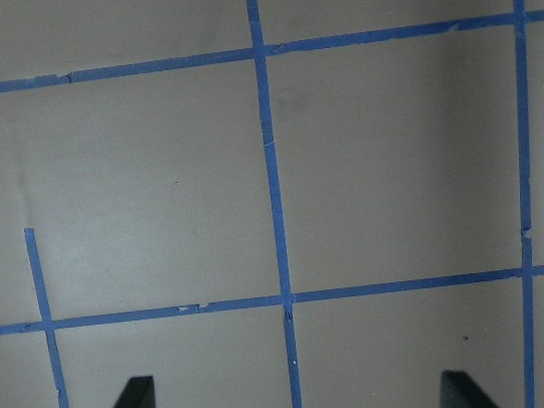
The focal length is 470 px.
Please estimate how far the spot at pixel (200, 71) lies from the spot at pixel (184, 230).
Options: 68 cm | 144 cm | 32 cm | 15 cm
15 cm
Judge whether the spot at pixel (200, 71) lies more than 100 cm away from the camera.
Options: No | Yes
No
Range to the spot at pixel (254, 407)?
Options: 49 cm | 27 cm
49 cm
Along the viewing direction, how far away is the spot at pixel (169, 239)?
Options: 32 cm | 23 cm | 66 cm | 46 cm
46 cm
